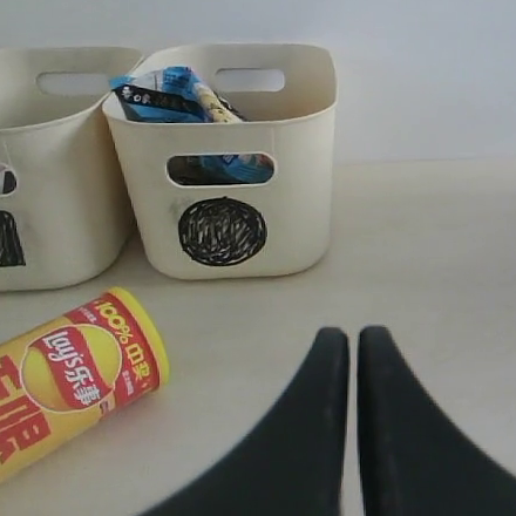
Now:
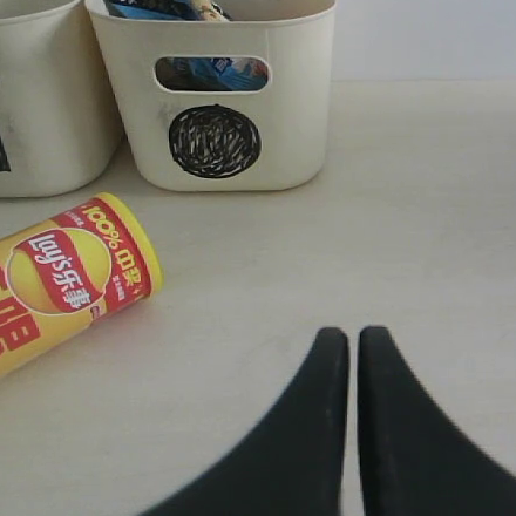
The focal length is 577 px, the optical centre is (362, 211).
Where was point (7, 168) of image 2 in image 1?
[22, 262]
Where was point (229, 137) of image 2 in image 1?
[236, 227]
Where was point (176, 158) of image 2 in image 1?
[185, 248]
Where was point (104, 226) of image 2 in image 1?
[116, 322]
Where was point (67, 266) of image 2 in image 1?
[79, 363]
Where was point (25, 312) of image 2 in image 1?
[37, 410]
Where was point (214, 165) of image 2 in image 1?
[221, 254]
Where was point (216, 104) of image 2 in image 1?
[224, 197]
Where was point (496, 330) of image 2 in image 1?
[502, 416]
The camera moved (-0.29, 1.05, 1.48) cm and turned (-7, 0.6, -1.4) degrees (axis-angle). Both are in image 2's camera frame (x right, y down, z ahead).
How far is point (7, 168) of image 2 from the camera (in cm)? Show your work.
Same point in image 1: (22, 262)
Lens distortion: small
With the camera's turn undone = (22, 262) rotated by (7, -0.6, 1.4) degrees = (14, 183)
Parallax in y = 183 - 168 = 15 px
Pixels from centre = 183 - 211 = -28 px
Depth = (focal length · move down - pixels from centre · move ahead) / parallax = (577 · 1.05 - (-28) · 1.48) / 15 = (605.85 - (-41.44)) / 15 = 647.29 / 15 = 43.2 cm
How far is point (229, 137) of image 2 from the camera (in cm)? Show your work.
Same point in image 1: (236, 227)
Lens distortion: small
With the camera's turn undone = (236, 227) rotated by (7, -0.6, 1.4) degrees = (230, 153)
Parallax in y = 153 - 137 = 16 px
Pixels from centre = 153 - 211 = -58 px
Depth = (focal length · move down - pixels from centre · move ahead) / parallax = (577 · 1.05 - (-58) · 1.48) / 16 = (605.85 - (-85.84)) / 16 = 691.69 / 16 = 43.2 cm
